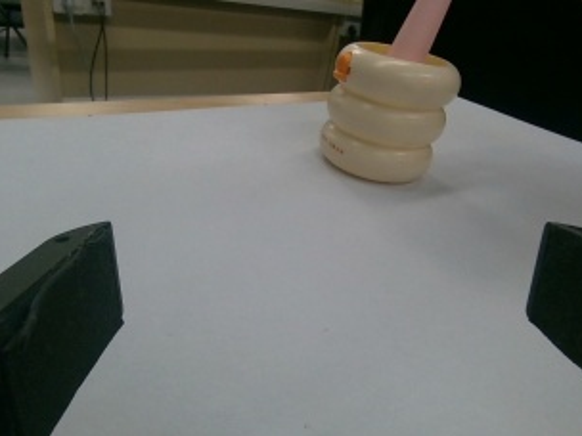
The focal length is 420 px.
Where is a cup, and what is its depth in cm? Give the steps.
Location: (391, 96)
Opposite edges: (372, 178), (401, 59)
Span in pixels = sqrt((401 - 372)^2 + (178 - 59)^2) = 122 px
Actual span ≈ 9.4 cm
Depth = focal length * actual span / span in pixels = 420 * 9.4 / 122 = 32.4 cm
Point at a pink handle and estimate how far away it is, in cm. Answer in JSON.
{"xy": [412, 43], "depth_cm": 32.5}
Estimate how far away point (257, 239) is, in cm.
26.3
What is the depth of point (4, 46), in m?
2.985
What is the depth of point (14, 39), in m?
3.067
